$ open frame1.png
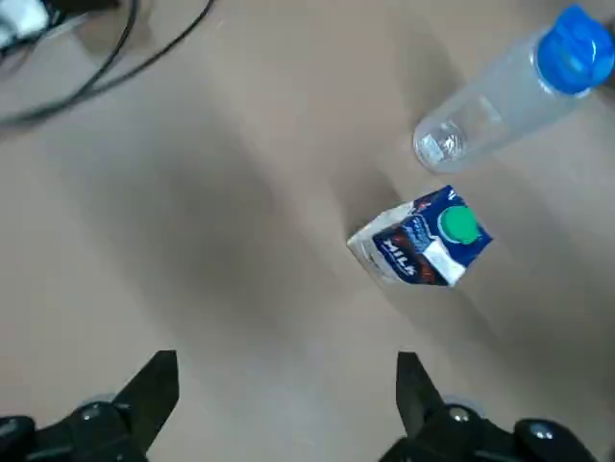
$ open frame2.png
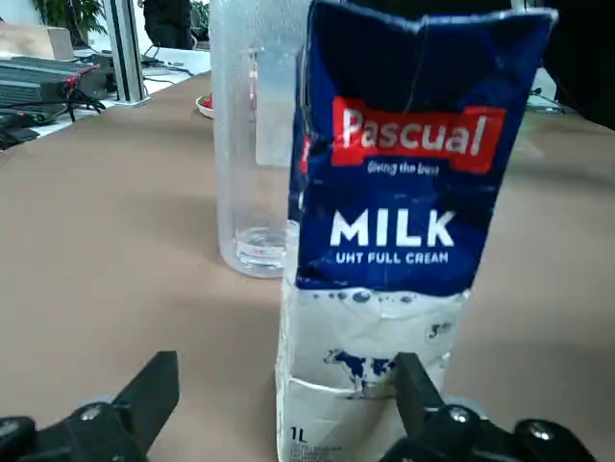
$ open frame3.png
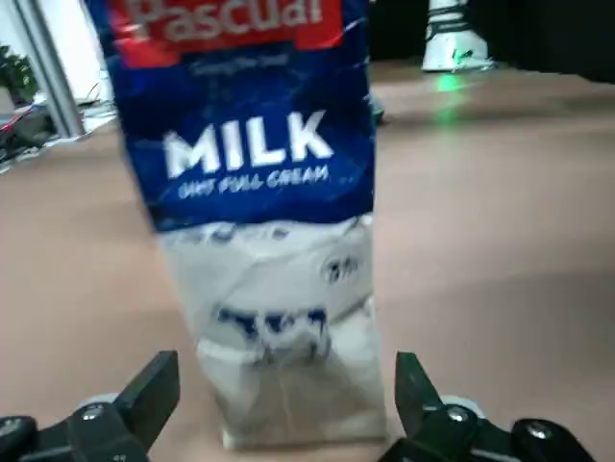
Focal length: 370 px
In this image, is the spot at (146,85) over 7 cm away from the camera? Yep
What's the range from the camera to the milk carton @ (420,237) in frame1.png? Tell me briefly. Close to 33.2 cm.
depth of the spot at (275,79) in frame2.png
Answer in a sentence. It's 24.3 cm away.
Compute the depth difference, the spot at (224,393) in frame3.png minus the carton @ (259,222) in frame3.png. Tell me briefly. 2.8 cm farther.
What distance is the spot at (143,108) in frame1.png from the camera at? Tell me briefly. Depth: 49.0 cm.
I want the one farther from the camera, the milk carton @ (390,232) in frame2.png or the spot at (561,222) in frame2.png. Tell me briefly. Farther: the spot at (561,222) in frame2.png
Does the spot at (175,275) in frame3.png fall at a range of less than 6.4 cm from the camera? Nope
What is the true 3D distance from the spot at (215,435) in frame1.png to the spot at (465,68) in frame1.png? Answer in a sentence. My estimate is 63.4 cm.
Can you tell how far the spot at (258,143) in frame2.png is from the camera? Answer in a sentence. That's 26.6 cm.
